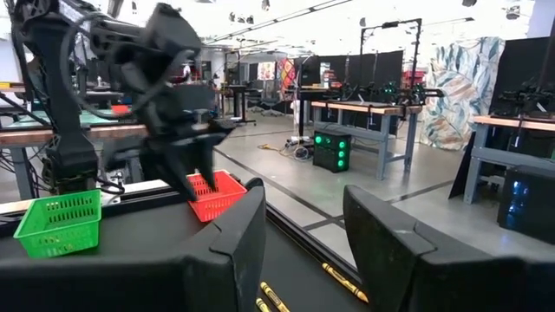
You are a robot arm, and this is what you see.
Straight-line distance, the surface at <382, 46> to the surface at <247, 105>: 2.85 metres.
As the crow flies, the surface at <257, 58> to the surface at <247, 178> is 3.06 metres.
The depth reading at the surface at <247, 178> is 3.14 metres.
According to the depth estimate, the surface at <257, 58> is 5.36 metres from the camera.
